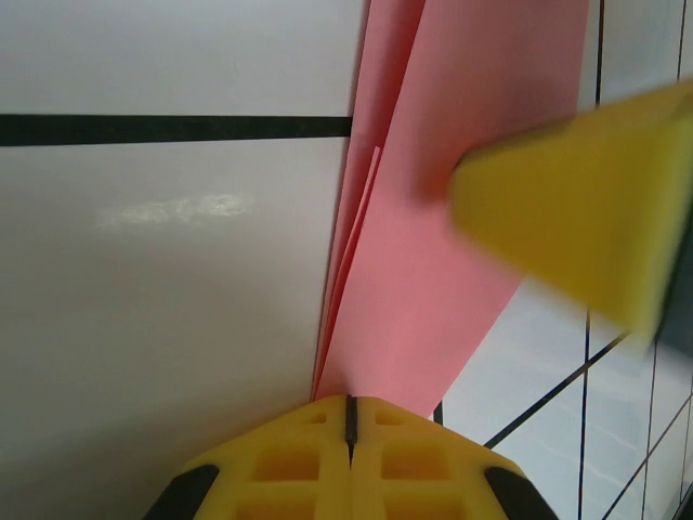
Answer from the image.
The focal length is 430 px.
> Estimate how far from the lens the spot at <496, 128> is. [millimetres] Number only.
119
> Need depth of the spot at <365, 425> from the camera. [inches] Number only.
3.0
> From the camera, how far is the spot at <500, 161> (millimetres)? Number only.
76
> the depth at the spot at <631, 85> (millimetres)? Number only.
181
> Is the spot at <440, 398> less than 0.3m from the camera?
Yes.
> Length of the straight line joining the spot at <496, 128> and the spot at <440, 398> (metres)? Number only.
0.077
